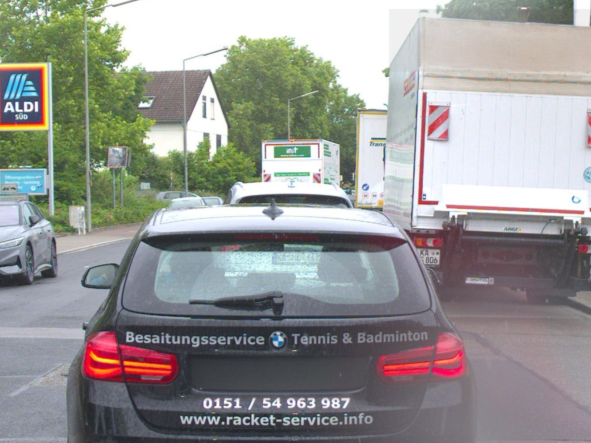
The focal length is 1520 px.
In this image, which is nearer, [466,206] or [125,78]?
[466,206]

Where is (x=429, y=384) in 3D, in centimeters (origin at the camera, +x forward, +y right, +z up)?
(587, 52, -62)

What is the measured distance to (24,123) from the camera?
5588cm

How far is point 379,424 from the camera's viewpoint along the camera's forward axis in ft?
19.1

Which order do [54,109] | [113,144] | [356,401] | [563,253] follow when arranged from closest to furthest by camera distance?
1. [356,401]
2. [563,253]
3. [54,109]
4. [113,144]

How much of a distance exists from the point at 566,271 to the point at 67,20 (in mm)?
48719

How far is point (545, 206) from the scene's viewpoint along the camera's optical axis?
62.2ft

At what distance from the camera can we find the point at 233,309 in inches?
260

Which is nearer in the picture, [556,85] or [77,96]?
[556,85]

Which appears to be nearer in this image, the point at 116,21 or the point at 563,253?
the point at 563,253

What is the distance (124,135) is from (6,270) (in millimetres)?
40993

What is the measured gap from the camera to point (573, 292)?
21308 millimetres

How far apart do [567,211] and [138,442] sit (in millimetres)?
13676

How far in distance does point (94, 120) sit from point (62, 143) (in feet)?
37.9

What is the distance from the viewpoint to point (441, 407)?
5831 mm

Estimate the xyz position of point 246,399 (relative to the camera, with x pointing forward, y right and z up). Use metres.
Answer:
(5.89, -0.19, -0.69)

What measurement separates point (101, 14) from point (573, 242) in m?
48.6

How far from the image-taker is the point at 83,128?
6548 cm

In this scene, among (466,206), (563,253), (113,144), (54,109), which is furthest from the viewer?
(113,144)

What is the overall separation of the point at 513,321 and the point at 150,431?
13537mm

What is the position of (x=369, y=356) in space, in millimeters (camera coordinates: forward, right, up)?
(5839, 283, -515)

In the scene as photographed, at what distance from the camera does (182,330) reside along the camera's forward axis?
5.82 m

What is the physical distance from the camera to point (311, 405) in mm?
5920
